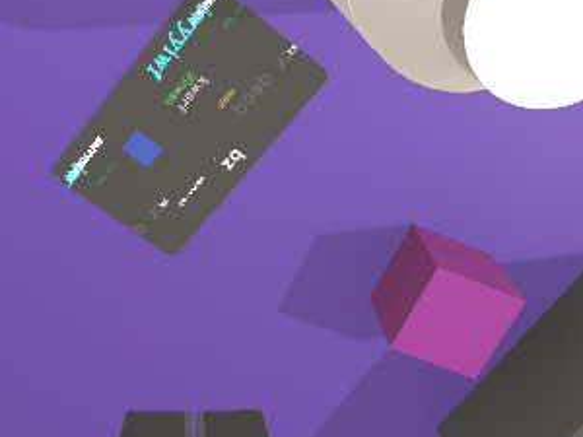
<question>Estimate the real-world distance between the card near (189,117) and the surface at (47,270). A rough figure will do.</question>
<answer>78 millimetres</answer>
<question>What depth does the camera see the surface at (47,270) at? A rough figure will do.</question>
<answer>305 millimetres</answer>
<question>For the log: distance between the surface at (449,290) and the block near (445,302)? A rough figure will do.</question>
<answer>4 millimetres</answer>
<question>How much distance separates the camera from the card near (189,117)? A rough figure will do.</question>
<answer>287 millimetres</answer>
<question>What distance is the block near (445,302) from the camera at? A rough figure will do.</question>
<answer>291 millimetres</answer>
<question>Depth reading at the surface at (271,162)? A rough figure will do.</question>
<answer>298 millimetres</answer>
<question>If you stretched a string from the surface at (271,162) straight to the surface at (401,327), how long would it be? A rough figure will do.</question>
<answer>70 millimetres</answer>
